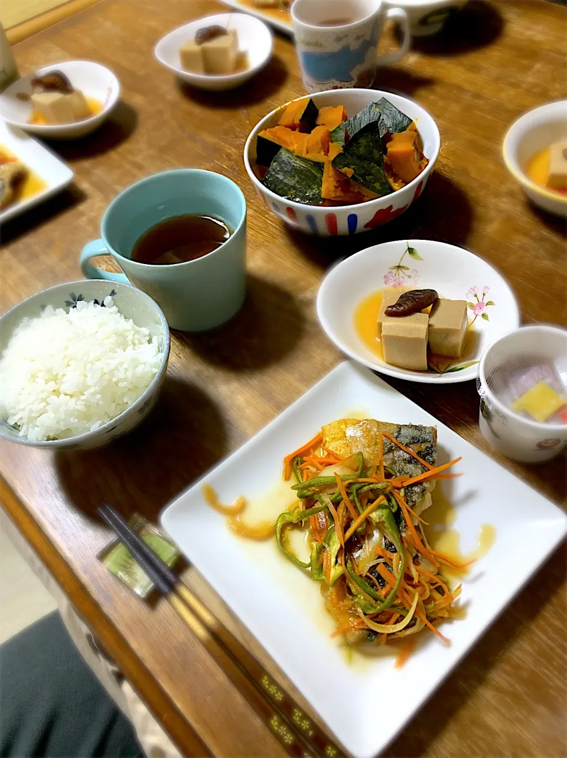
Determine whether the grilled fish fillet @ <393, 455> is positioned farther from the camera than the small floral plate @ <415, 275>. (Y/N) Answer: N
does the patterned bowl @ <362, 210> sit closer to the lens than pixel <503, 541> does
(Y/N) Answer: N
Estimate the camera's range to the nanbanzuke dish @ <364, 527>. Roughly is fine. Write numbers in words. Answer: thirty-nine centimetres
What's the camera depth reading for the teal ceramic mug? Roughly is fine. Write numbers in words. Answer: forty-four centimetres
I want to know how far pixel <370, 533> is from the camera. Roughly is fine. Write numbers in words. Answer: thirty-nine centimetres
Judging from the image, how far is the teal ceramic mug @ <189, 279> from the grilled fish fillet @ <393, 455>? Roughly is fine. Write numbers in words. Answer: sixteen centimetres
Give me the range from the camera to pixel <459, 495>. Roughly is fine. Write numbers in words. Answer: forty centimetres
